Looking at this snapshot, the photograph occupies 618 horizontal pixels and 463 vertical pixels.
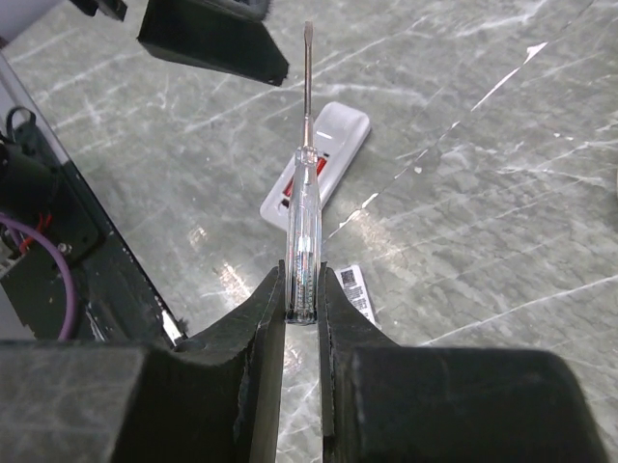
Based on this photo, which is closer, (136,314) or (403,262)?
(403,262)

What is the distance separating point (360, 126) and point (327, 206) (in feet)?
0.259

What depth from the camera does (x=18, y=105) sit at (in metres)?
0.463

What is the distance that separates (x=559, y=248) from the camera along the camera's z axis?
0.986ft

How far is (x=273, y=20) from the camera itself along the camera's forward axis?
0.426 metres

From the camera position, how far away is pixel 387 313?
0.312m

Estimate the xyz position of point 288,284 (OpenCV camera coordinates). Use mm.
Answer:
(-10, 20, 139)

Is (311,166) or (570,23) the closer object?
(311,166)

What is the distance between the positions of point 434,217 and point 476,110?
4.38 inches

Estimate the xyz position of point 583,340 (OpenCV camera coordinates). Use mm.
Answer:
(199, 82, 279)

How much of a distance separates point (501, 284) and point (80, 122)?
0.476m

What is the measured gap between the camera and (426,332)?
0.302 m

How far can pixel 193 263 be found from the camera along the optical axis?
359 millimetres

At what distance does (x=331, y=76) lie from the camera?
0.389 metres

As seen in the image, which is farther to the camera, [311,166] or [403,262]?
[403,262]

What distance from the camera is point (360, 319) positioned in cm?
9.4

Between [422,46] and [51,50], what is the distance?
46.4 cm

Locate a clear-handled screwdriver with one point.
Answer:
[301, 241]
